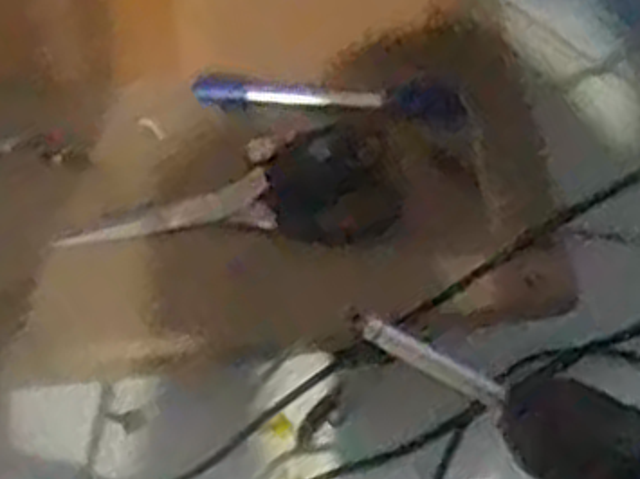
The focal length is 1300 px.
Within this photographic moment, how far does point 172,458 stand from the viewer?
0.645 metres

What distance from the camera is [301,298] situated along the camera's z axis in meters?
0.600

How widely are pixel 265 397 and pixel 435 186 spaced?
0.138 meters

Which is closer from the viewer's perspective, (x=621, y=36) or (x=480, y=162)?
(x=480, y=162)

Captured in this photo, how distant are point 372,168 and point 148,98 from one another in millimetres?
115

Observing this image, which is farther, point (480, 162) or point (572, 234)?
point (572, 234)

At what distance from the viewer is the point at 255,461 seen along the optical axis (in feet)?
2.130

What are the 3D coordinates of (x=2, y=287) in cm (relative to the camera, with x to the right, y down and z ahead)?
(-15.4, 2.4, 63.3)

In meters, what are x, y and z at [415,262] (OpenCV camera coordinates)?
(0.045, 0.011, 0.617)

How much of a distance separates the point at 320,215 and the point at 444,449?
0.133m

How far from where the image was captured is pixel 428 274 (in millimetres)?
615

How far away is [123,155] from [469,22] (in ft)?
0.588

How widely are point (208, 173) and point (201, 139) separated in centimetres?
1.7

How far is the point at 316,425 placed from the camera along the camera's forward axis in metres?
0.654

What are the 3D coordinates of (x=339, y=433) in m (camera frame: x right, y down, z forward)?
(0.010, 0.098, 0.651)

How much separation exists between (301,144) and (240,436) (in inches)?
5.95

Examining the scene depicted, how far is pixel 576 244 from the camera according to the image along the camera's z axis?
743 mm

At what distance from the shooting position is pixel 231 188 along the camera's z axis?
1.996ft

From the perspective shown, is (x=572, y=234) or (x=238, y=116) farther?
(x=572, y=234)

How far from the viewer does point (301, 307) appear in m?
0.599

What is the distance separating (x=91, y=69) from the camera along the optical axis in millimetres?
620
